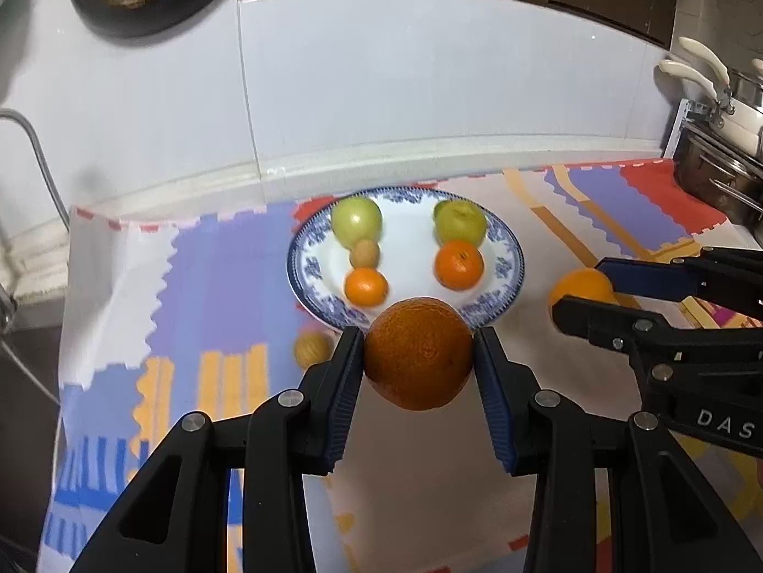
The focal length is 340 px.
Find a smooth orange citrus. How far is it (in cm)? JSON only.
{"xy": [457, 261], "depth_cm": 27.1}
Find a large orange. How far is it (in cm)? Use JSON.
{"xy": [417, 346], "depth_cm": 10.1}
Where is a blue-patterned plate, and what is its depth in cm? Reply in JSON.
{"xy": [319, 266], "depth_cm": 29.5}
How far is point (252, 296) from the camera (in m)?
0.27
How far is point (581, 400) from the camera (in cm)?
20.8
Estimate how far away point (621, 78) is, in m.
0.42
